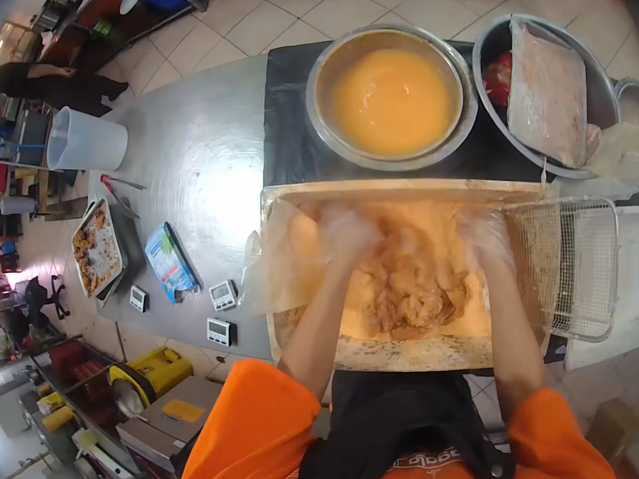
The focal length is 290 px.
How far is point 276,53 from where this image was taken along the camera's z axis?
24.00 inches

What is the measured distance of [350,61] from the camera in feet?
1.600

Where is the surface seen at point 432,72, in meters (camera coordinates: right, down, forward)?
(0.218, -0.344, 0.474)

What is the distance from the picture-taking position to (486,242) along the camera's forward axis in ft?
1.303

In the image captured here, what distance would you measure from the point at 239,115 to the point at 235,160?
120mm

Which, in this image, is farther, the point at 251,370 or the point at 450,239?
the point at 450,239

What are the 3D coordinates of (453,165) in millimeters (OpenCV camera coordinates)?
(283, -161, 547)

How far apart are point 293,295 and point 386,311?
183mm

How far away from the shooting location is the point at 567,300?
34.4cm

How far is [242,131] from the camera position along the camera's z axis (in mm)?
661

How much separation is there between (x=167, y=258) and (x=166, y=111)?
447 millimetres

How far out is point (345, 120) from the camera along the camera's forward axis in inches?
20.63

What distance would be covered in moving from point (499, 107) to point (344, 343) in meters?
0.574

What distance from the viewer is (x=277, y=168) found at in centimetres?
64.2

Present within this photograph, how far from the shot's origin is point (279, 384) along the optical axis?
33.7cm

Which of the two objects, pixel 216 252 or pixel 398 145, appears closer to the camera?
pixel 398 145

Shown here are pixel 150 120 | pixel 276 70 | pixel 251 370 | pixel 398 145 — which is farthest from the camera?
pixel 150 120

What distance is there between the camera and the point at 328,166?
0.609 m

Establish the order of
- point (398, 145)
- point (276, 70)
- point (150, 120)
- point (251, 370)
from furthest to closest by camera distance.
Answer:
point (150, 120), point (276, 70), point (398, 145), point (251, 370)

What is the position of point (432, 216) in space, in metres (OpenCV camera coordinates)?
(0.224, -0.048, 0.538)

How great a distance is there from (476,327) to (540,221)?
25.7 centimetres

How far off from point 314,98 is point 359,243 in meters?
0.282

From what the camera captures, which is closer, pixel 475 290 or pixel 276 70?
pixel 475 290
